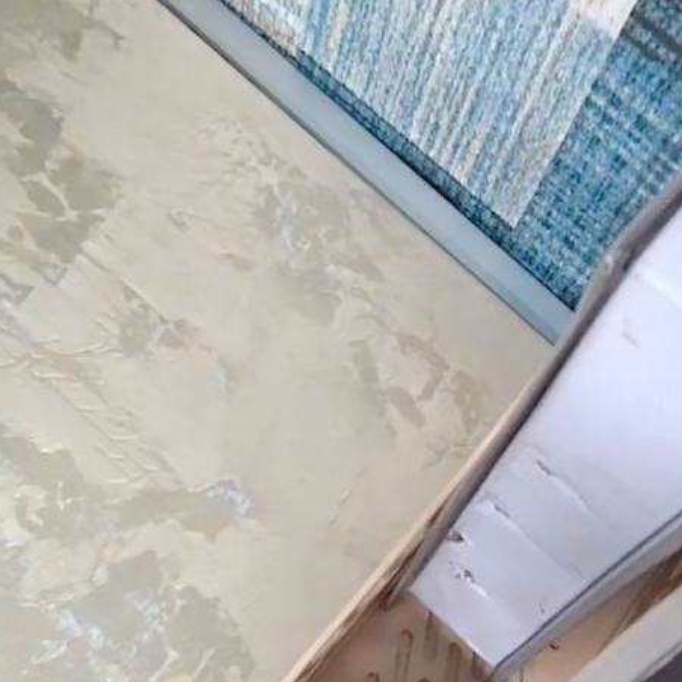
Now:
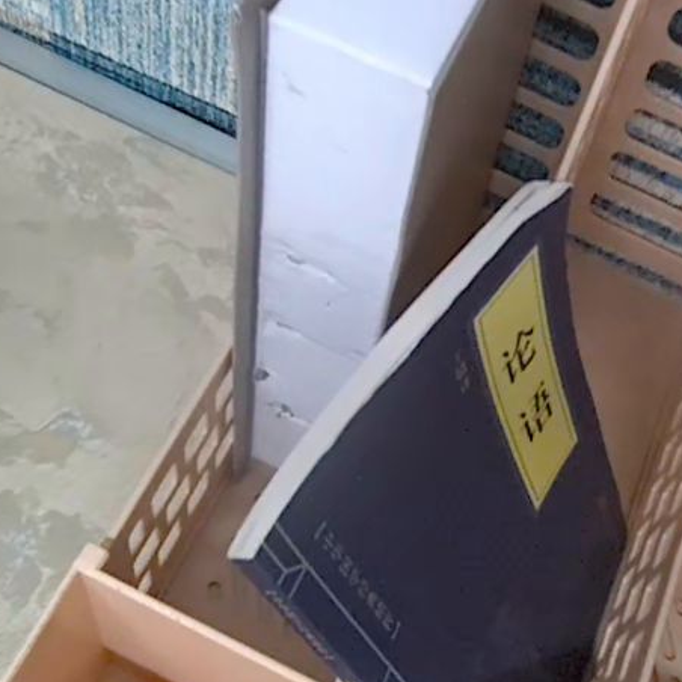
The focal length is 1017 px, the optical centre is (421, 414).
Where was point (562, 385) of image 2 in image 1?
out of view
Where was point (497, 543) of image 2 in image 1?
out of view
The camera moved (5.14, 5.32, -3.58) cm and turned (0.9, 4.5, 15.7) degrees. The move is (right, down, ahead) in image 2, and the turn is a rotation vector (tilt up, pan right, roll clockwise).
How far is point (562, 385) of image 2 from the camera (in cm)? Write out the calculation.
In image 1: out of view, so can't triangulate
Depth by eye: about 33.7 cm
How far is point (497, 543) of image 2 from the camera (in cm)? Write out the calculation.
In image 1: out of view, so can't triangulate
Depth by eye: about 32.6 cm
